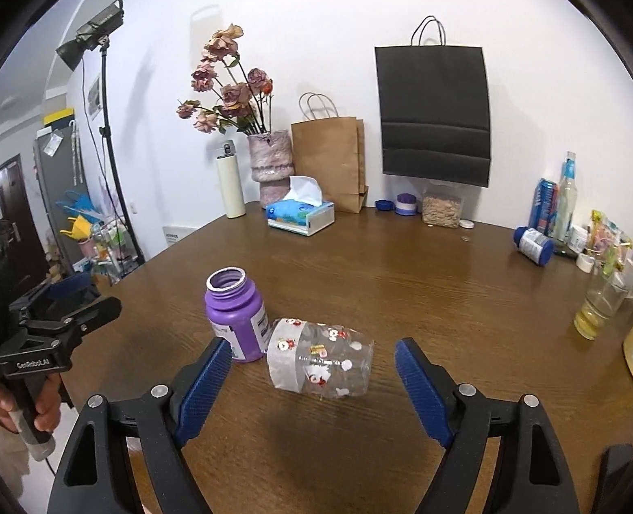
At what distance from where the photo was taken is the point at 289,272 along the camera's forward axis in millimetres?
433

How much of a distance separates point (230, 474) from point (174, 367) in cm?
15.8

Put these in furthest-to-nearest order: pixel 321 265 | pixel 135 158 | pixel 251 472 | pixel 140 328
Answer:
pixel 135 158 → pixel 321 265 → pixel 140 328 → pixel 251 472

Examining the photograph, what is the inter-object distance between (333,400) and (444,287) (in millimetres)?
252

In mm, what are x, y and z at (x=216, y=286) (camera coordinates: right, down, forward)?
(-105, 30, 247)

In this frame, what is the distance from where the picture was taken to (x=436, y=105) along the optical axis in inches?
16.46

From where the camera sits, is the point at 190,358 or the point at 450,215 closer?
the point at 190,358

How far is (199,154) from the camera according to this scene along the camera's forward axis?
925 mm

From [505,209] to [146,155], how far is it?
5.356 ft

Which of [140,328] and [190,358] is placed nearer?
[190,358]

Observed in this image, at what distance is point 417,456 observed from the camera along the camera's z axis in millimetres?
152

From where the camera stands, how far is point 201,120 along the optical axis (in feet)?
1.893

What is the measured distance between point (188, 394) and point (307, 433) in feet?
0.556

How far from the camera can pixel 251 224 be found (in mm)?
664

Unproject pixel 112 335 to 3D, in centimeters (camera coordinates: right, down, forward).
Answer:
(-34.3, 12.6, 29.9)

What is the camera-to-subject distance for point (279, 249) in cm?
51.1

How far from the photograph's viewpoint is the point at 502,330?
0.260 metres

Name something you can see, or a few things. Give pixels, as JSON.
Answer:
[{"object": "clear patterned cup", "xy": [321, 359]}, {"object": "glass", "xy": [599, 306]}]
